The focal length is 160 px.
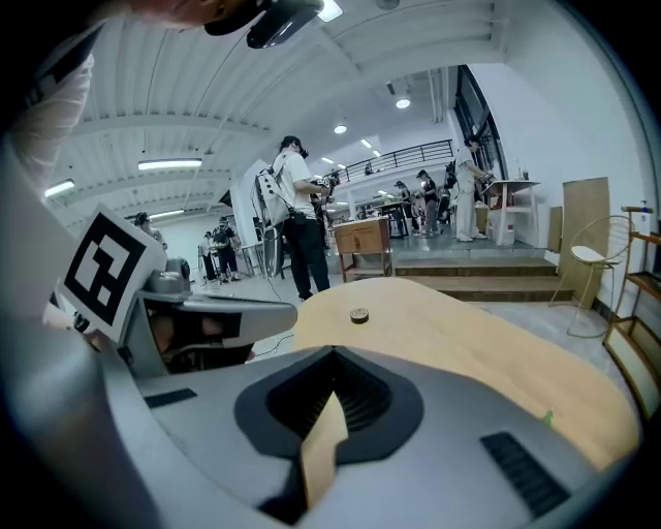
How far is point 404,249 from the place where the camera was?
6.938 ft

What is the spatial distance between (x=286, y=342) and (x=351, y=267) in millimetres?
1441

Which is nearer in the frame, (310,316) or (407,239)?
(310,316)

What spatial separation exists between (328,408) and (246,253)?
4.026 metres

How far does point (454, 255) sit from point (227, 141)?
4.125 meters

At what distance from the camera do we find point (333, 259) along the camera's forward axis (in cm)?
252.2

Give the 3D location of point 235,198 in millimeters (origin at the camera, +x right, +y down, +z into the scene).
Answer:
(-2516, -1815, 3489)

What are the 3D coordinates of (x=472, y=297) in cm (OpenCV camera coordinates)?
(114.2, 23.1, 102.4)

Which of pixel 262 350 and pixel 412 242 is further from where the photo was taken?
pixel 412 242

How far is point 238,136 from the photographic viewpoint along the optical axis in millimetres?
2111

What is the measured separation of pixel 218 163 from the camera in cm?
276.4

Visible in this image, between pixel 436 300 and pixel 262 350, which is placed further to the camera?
pixel 262 350

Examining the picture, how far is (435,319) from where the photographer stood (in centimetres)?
36.2

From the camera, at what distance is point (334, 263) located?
253.6 centimetres

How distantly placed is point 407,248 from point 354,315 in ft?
6.661

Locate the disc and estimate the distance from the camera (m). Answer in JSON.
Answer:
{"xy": [358, 317], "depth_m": 0.430}

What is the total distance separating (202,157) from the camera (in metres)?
2.306

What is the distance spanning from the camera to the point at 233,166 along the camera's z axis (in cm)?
309.9
